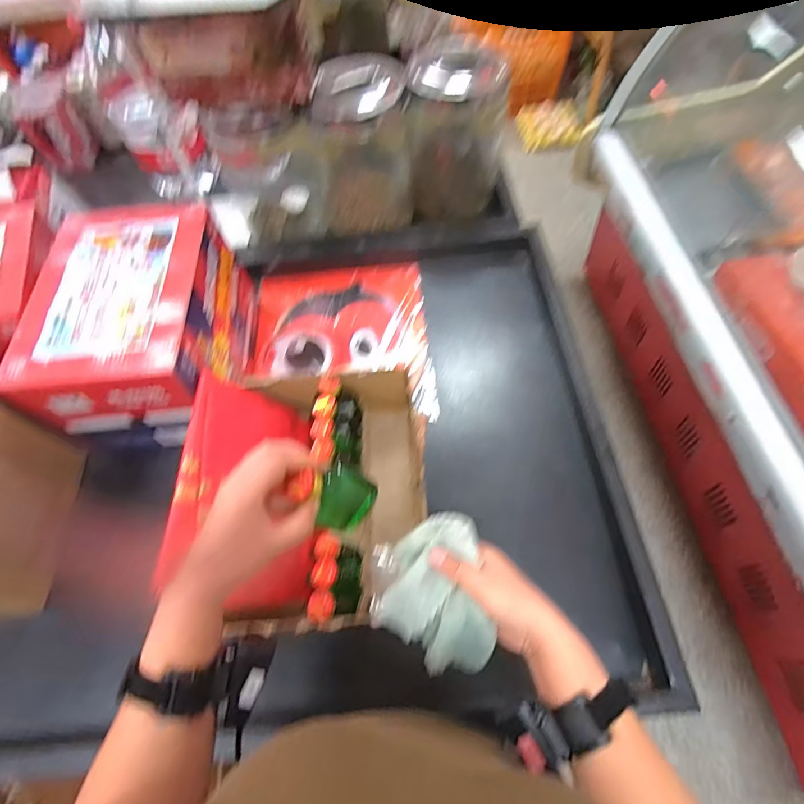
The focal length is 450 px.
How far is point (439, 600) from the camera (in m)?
0.403
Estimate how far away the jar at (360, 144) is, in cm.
84.5
